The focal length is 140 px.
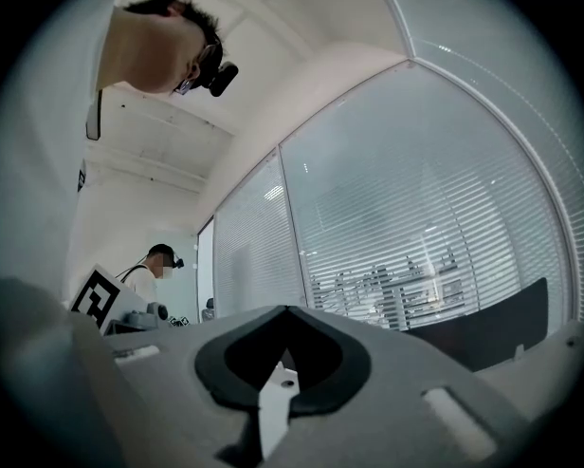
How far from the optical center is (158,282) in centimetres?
150.5

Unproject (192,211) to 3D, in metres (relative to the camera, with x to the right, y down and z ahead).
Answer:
(-1.758, -0.404, 2.221)

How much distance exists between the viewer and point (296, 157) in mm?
887

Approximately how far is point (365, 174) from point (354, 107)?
486 millimetres

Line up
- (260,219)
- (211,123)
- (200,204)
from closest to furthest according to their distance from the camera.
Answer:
(260,219) < (211,123) < (200,204)

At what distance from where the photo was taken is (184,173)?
2.071 metres

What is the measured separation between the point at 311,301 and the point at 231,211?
110.9cm

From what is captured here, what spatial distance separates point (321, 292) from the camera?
624 mm

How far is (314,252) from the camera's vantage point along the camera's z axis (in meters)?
0.690

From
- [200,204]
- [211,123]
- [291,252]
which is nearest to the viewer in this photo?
[291,252]

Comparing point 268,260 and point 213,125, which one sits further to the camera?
point 213,125

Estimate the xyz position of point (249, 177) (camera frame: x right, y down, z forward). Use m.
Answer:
(-0.384, -0.513, 1.228)

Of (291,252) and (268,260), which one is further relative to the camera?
(268,260)

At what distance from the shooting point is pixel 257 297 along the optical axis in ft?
2.920

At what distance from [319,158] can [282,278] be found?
0.720m

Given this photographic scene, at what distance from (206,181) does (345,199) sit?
97.72 inches

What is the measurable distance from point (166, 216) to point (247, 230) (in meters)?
1.889

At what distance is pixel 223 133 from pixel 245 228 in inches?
69.93

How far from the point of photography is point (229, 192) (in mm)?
1413

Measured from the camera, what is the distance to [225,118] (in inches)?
64.03

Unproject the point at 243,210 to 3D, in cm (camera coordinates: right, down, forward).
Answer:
(-42.0, -20.5, 118.6)

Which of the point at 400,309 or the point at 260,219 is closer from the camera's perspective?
the point at 400,309

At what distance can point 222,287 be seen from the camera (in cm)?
120.9
